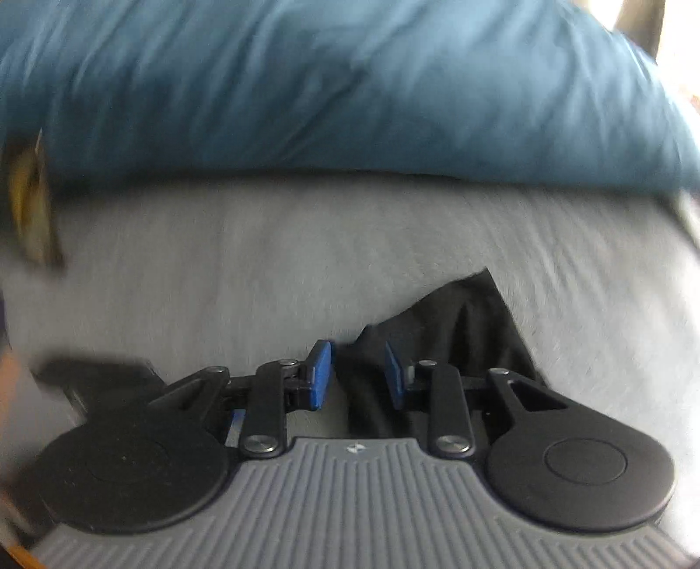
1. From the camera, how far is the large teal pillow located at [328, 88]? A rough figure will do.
0.17 m
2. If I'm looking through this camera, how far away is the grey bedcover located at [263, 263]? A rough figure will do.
0.23 m
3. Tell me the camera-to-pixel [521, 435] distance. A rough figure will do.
0.06 m
